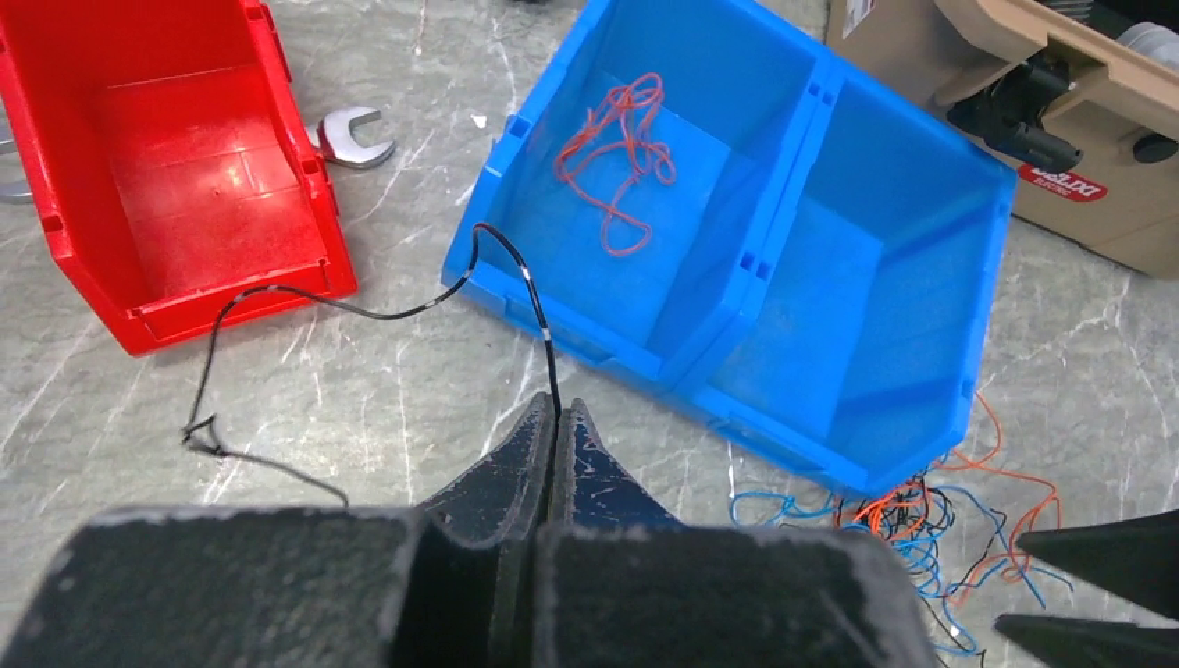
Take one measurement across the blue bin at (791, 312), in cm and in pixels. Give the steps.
Real size ~ 30.0 cm
Edges: (523, 106), (981, 345)
Size in pixels = sqrt((981 - 523)**2 + (345 - 106)**2) = 517 px
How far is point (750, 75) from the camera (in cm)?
41.5
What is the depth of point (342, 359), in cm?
36.4
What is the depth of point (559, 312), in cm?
35.0
